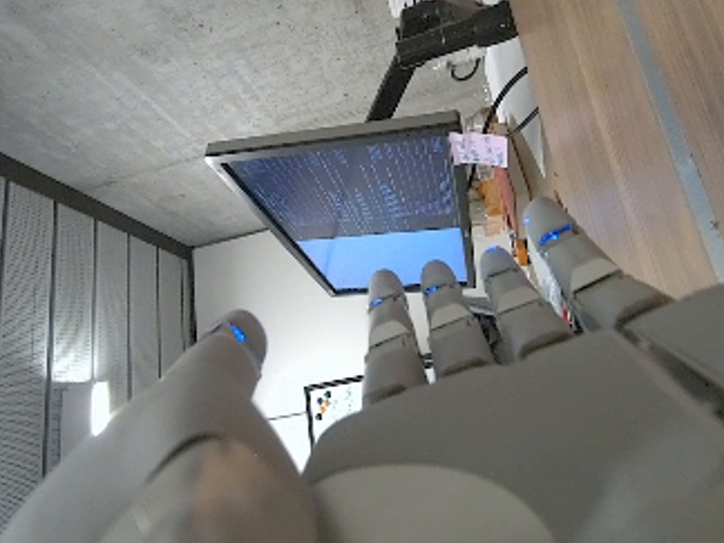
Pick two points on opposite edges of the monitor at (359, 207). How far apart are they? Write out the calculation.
Real size ~ 35.4 cm
Edge pixels: (260, 216), (463, 198)
Apparent size = sqrt((463 - 260)**2 + (216 - 198)**2) = 204 px
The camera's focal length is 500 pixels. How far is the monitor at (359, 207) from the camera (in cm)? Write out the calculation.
Depth = focal length * real size / apparent size = 500 * 35.4 / 204 = 86.8 cm
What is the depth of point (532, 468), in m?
0.058
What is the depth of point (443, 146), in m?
0.676
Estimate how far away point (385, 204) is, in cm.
82.6
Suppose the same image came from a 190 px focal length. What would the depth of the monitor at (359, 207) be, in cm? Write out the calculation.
Depth = focal length * real size / apparent size = 190 * 35.4 / 204 = 33.0 cm
